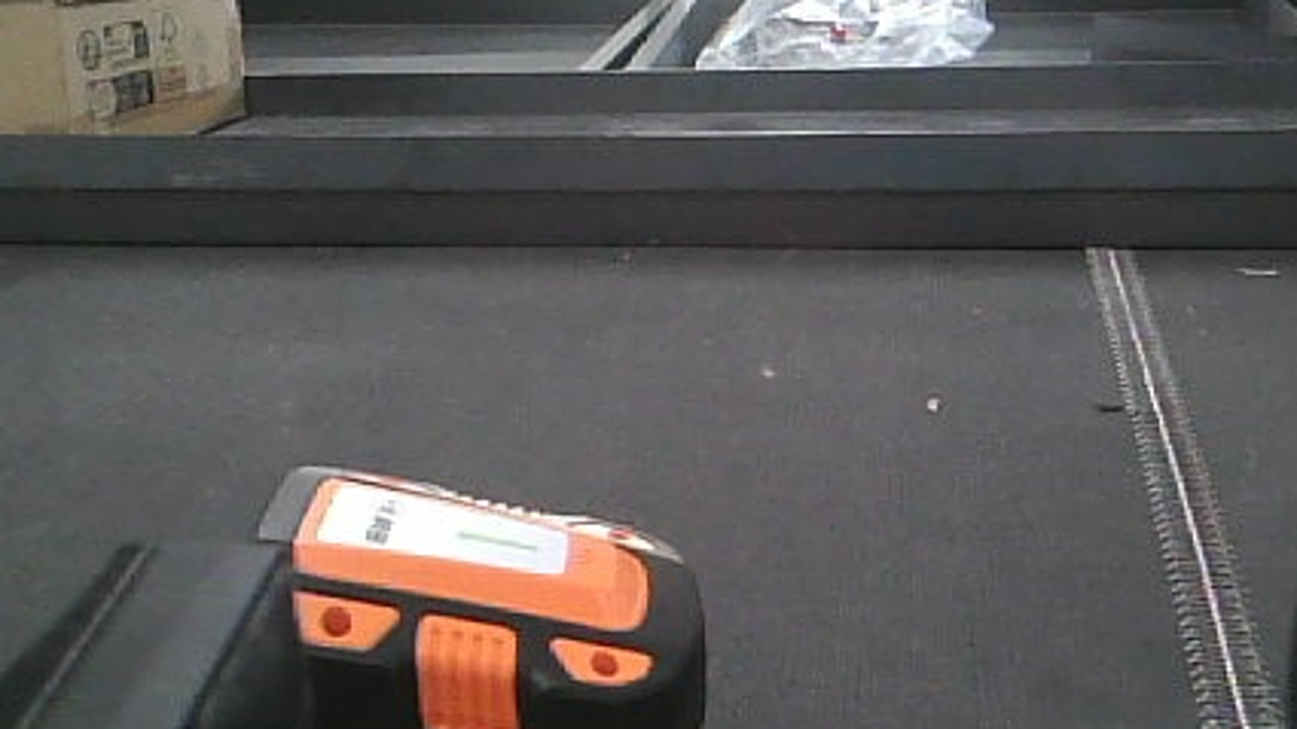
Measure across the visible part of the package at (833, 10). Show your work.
Actual size ≈ 28.4 cm
Edge pixels: (735, 12), (983, 7)
Size in pixels = √((983 − 735)² + (12 − 7)²) = 248 px
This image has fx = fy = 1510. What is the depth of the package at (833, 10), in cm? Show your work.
Depth = focal length × actual size ÷ size in pixels = 1510 × 28.4 ÷ 248 = 172.9 cm
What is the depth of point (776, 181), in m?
0.955
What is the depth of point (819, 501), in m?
0.683
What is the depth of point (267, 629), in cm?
10.0
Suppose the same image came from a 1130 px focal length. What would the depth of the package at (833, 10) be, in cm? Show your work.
Depth = focal length × actual size ÷ size in pixels = 1130 × 28.4 ÷ 248 = 129.4 cm
